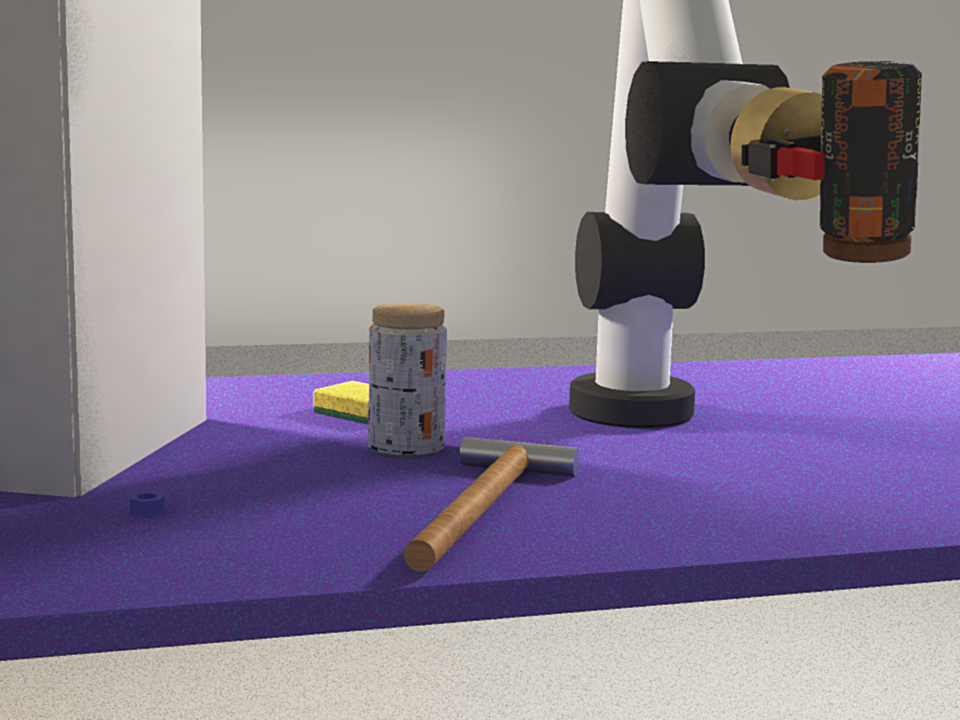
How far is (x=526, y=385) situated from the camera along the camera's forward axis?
5.487 feet

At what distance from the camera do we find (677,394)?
1.485m

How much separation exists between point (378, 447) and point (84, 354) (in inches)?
11.79

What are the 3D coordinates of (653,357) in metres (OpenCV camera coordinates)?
(0.188, -0.003, 1.491)

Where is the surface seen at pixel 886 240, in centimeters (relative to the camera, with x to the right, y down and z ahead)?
(28.8, -8.5, 97.3)

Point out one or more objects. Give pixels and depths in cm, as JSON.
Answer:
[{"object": "hammer", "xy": [485, 490], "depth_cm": 115.5}]

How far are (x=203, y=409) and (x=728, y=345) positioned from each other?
5.068 meters

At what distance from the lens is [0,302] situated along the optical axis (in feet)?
3.808

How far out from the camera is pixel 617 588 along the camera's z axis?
1.035m

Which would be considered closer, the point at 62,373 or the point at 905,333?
the point at 62,373

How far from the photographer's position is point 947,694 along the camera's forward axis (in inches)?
105.34

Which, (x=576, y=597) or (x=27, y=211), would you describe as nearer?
(x=576, y=597)

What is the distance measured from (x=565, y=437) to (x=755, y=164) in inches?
18.99

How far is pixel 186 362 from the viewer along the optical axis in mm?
1400

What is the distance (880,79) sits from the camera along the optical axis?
0.934 m

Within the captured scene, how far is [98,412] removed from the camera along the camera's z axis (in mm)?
1210

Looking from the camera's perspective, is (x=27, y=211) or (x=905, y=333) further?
(x=905, y=333)

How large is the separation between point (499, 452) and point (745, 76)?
0.407 meters
